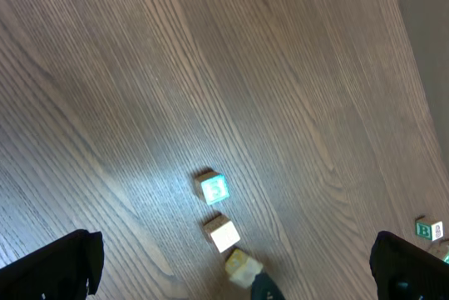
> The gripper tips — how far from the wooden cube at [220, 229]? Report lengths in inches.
9.4
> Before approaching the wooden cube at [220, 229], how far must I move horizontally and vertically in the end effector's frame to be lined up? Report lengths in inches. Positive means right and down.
-0.2, 6.2
